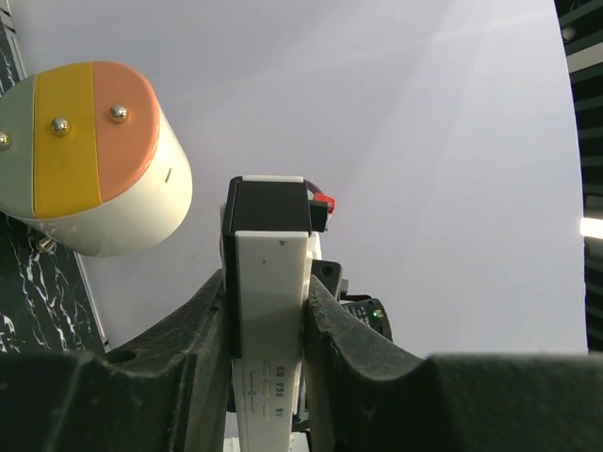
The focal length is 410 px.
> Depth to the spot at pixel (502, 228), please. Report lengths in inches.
Somewhere near 31.9 inches.
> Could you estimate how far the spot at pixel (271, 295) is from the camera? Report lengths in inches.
About 4.5 inches.
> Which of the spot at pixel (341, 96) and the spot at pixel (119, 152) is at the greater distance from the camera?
I'd go with the spot at pixel (341, 96).
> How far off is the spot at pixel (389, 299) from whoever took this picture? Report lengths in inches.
I'd estimate 32.4 inches.
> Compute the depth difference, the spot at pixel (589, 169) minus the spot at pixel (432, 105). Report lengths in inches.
The spot at pixel (589, 169) sits 59.1 inches further back.
